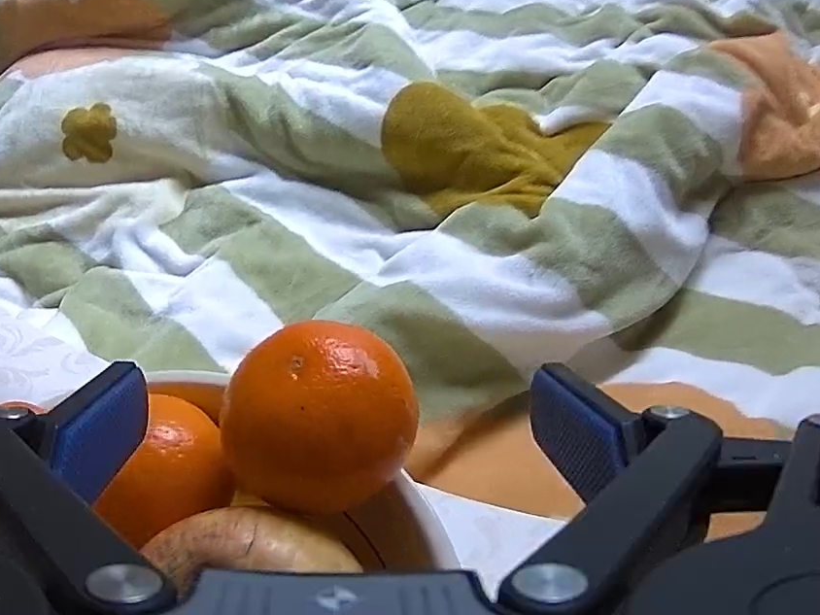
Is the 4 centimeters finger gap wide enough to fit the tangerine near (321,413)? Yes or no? No
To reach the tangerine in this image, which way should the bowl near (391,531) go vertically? up
